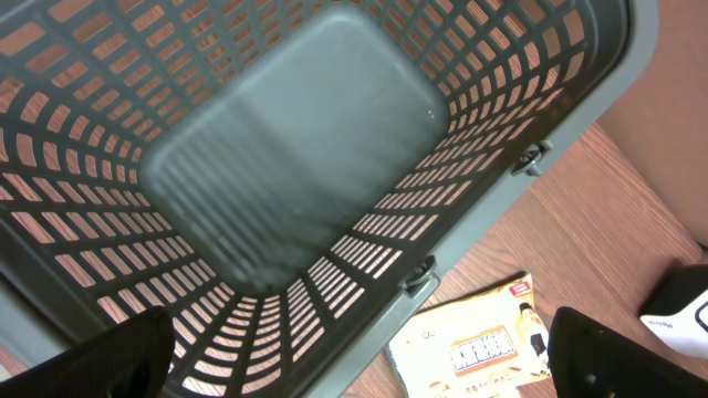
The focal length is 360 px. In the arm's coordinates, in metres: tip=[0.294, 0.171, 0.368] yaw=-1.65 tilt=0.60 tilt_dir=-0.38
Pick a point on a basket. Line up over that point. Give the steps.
Basket: at (271, 150)
Spot straight below the gripper: (297, 259)
Gap right in the picture ≈ -0.035 m
Gap up in the picture ≈ 0.135 m
Picture right, in the arm's axes = (cos(yaw), sin(yaw)) = (cos(-1.65), sin(-1.65)) = (-0.079, -0.997)
Picture up, in the arm's axes = (-sin(yaw), cos(yaw)) = (0.997, -0.079)
Move = gap right · picture right + gap up · picture up = -0.035 · (-0.079, -0.997) + 0.135 · (0.997, -0.079) = (0.137, 0.024) m
Goal = tip + move = (0.294, 0.171) + (0.137, 0.024) = (0.431, 0.195) m
Distance to move = √(0.137² + 0.024²) = 0.139 m
Lined up before moving (within 0.02 m)? 0.139 ≥ 0.02, so no
